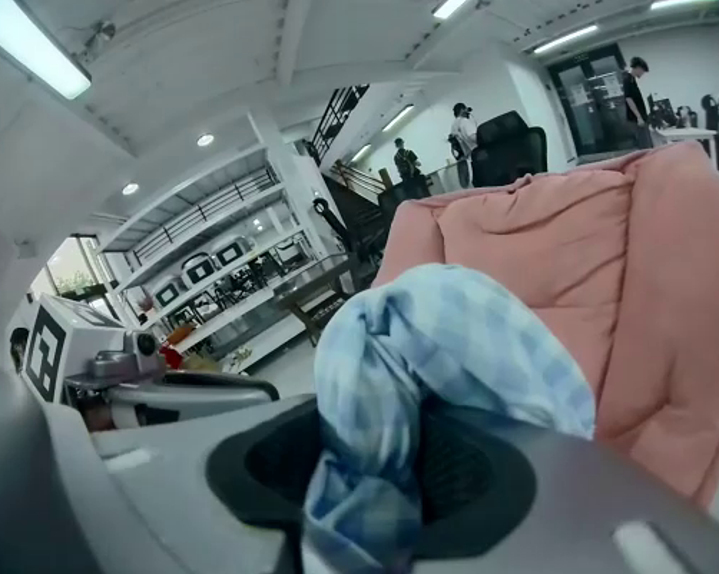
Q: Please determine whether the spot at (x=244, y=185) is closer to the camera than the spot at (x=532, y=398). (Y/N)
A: N
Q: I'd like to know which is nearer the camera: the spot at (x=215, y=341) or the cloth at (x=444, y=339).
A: the cloth at (x=444, y=339)
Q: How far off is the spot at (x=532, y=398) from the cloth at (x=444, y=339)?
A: ~1.6 inches
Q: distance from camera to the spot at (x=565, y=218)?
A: ~9.6 inches
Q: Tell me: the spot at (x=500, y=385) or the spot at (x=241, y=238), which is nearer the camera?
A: the spot at (x=500, y=385)
